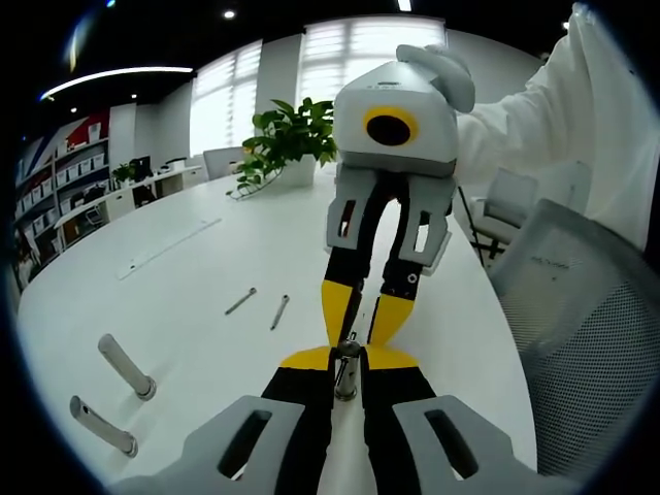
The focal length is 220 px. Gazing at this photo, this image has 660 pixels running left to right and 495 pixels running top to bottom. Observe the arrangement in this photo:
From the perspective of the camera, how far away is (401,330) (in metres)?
0.209

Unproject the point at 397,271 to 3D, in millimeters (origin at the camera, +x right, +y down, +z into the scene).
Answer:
(32, 12, 126)

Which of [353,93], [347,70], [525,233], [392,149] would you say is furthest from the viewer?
[347,70]

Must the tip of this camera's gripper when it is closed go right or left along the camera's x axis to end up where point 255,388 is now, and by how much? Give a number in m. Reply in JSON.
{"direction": "left", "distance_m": 0.075}

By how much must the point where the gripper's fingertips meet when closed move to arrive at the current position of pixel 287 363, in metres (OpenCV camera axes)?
(-0.028, -0.009, -0.030)

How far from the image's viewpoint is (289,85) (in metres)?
2.033

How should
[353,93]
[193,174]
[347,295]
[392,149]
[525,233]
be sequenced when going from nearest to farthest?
[353,93] < [392,149] < [347,295] < [525,233] < [193,174]

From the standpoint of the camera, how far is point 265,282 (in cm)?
26.8

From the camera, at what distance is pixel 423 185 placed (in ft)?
0.431

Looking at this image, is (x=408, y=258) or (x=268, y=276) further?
(x=268, y=276)

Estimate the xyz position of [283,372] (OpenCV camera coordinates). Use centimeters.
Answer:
(-2.5, 5.0, 7.8)

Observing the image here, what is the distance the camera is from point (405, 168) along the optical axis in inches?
5.01

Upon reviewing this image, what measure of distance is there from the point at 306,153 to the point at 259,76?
2595 millimetres

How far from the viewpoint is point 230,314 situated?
21.1cm

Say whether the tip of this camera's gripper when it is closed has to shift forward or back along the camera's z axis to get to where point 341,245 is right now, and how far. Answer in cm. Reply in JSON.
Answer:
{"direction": "forward", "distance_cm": 2.4}

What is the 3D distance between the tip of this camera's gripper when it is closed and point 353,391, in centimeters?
5.1

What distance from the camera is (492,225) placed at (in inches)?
57.47

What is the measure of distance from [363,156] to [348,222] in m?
0.044

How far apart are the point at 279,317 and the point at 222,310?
7.0 cm

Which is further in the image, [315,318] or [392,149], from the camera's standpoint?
[315,318]

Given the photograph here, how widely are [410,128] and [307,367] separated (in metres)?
0.121

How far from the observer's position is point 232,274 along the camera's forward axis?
27.6cm

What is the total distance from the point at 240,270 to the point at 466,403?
1.022 feet

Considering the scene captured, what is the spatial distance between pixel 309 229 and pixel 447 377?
1.164 ft

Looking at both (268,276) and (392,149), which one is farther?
(268,276)

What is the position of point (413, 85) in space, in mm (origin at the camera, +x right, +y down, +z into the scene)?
(32, -77, 75)

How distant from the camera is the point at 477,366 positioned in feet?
0.527
